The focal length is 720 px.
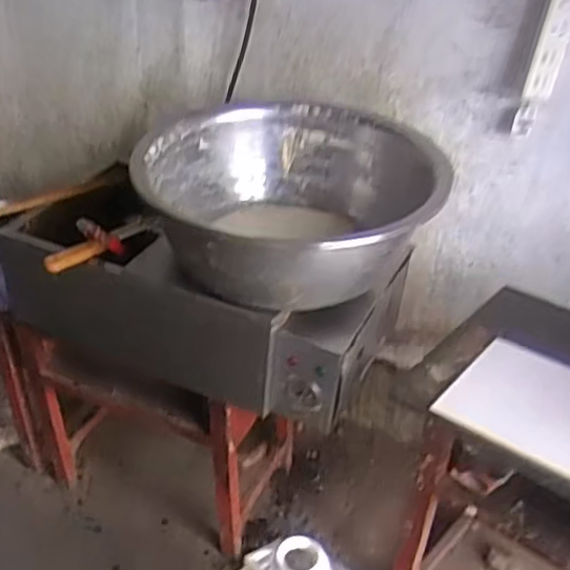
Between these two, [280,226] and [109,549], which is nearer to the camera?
[280,226]

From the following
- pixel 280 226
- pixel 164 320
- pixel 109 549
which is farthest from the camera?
pixel 109 549

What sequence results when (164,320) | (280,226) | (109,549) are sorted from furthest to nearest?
(109,549) > (280,226) > (164,320)

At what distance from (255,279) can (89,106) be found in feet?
2.71

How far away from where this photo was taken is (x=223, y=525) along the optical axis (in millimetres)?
1575

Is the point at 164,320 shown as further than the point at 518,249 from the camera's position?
No

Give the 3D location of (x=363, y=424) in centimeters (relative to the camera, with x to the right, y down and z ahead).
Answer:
(20.1, 36.7, 188.4)

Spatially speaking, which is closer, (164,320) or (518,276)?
(164,320)

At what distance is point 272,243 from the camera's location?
1.04 metres

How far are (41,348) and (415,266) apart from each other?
82.3 centimetres

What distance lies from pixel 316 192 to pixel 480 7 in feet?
1.37

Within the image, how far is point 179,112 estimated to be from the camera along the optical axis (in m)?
1.70

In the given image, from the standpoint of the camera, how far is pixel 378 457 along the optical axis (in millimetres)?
1803

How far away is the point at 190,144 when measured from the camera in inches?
53.59

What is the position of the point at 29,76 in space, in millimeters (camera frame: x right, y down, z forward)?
(-593, -481, 1673)

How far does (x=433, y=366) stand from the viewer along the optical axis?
4.072ft

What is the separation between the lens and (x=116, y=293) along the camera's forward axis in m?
1.26

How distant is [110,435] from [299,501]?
1.636ft

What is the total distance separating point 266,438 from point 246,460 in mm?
74

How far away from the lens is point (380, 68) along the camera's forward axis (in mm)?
1476

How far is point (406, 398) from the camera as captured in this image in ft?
3.98

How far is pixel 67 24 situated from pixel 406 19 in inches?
27.55

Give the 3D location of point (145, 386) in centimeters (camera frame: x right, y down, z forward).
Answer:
(-28.0, 20.4, 141.2)
